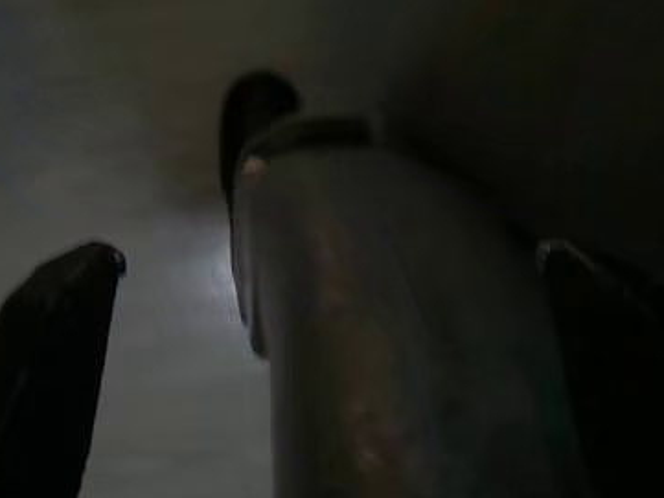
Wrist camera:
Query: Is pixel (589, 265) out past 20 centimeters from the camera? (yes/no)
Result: No.
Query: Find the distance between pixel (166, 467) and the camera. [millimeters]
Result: 622 millimeters.
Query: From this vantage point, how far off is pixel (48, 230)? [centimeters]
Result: 57.2 centimeters.
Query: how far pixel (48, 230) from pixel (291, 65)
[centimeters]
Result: 22.8 centimeters.
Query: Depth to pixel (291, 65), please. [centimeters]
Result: 55.6 centimeters.
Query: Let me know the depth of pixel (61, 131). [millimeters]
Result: 562 millimeters.
